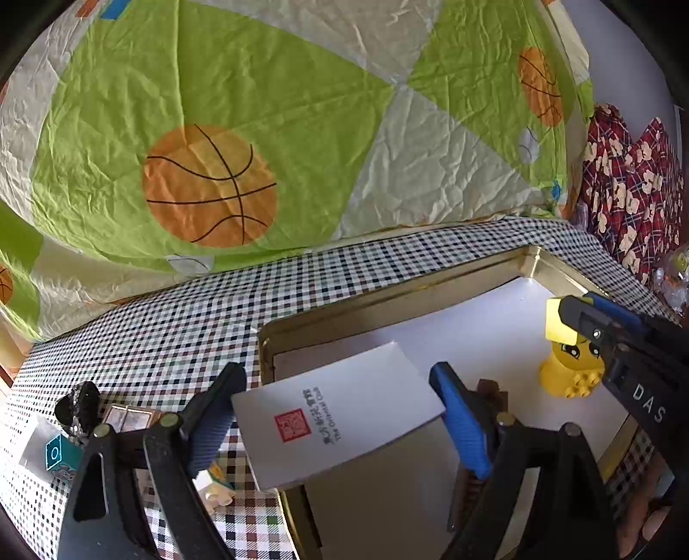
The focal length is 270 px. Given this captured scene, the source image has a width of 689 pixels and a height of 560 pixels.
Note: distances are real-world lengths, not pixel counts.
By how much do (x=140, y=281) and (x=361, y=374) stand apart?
1.219 feet

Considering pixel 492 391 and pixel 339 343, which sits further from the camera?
pixel 339 343

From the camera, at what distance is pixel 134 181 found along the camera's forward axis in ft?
0.702

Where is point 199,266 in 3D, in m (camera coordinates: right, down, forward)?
(-0.189, -0.039, 0.327)

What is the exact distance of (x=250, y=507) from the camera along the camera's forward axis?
118mm

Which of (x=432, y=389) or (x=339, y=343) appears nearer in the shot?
(x=432, y=389)

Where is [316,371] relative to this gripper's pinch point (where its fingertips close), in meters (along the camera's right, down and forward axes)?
(-0.008, -0.004, -0.029)

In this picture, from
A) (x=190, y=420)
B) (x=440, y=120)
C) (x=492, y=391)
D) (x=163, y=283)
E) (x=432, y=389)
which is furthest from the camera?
(x=163, y=283)

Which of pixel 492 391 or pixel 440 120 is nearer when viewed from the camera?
pixel 492 391

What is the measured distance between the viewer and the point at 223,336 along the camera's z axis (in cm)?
25.2

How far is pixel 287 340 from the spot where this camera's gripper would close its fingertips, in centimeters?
6.8

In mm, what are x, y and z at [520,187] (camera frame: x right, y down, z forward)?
(317, -184, 344)

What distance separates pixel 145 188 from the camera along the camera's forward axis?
0.737ft

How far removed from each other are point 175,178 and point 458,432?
32.3 cm

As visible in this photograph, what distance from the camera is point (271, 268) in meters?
0.350

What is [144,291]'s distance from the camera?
0.325 metres

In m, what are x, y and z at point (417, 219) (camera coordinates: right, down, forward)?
(0.115, -0.106, 0.349)

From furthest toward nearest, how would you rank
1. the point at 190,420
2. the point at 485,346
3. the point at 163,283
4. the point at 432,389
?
the point at 163,283 → the point at 485,346 → the point at 432,389 → the point at 190,420

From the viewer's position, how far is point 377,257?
13.09 inches

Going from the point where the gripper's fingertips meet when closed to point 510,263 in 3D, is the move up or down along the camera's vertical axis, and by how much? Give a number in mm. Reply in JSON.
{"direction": "up", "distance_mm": 67}

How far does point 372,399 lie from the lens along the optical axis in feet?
0.308

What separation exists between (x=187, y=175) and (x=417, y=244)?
30.1 cm

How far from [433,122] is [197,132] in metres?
0.280

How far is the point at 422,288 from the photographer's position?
0.210 meters

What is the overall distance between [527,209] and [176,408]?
1.913ft

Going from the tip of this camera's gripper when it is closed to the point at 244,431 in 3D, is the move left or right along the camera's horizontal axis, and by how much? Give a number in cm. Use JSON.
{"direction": "left", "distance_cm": 3.3}

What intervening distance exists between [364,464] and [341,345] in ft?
0.315
